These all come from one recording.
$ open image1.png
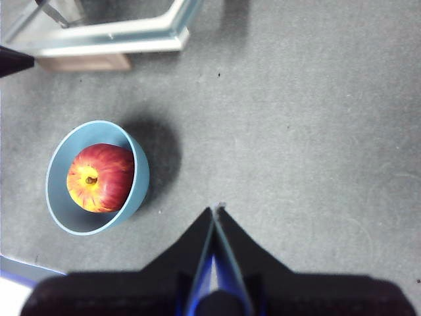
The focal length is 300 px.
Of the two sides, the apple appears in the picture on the left.
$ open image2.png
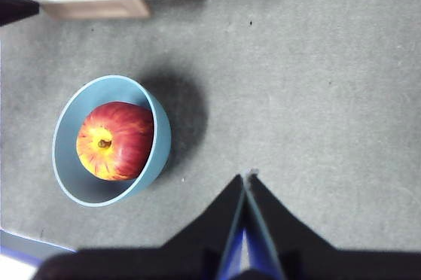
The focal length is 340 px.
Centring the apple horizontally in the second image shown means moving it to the right.
